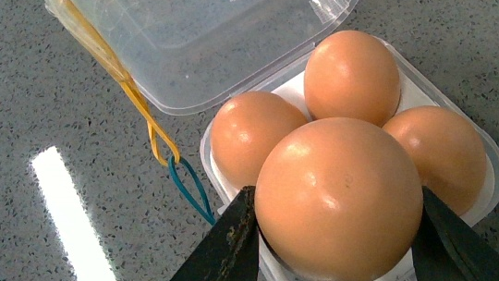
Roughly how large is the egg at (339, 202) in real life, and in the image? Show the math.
Physical span ≈ 3.9 cm
Edge pixels: (279, 142), (398, 261)
Span in the image = √((398 - 279)² + (261 - 142)²) = 168 px
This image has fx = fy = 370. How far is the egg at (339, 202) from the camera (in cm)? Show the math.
Distance = focal length · physical span / span in the image = 370 · 3.9 / 168 = 8.6 cm
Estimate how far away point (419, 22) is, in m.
0.223
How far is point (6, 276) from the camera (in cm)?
18.6
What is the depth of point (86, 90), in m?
0.238
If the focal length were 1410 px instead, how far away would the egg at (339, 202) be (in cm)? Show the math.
Distance = focal length · physical span / span in the image = 1410 · 3.9 / 168 = 32.7 cm
